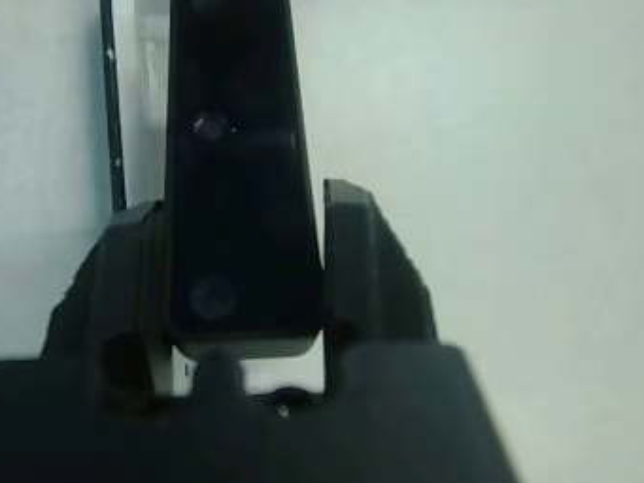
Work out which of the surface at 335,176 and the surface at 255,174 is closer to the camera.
Pretty sure it's the surface at 255,174.
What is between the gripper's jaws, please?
A dark, glossy bar-shaped object with round lens-like spots
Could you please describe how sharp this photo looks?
The photo is rather soft and blurry, especially along the bottom edge.
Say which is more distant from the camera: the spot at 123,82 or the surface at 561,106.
Probably the surface at 561,106.
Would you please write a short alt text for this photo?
A black robotic gripper with a long, dark, glossy object between its jaws, above a pale surface.
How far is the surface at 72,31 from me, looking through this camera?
Around 16.2 cm.
